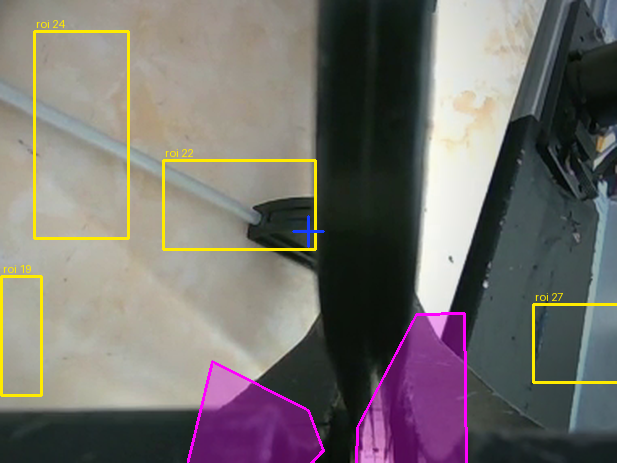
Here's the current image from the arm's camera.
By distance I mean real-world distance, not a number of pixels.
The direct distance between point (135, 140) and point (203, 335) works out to seven centimetres.
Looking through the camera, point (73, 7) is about twenty centimetres away.
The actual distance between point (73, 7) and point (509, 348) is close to twenty-seven centimetres.
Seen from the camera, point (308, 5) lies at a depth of twenty-eight centimetres.
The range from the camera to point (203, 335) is twenty-one centimetres.
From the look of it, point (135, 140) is twenty-one centimetres from the camera.
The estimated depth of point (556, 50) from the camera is forty-seven centimetres.
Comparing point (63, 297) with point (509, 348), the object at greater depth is point (509, 348).
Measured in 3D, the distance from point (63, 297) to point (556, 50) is forty-two centimetres.
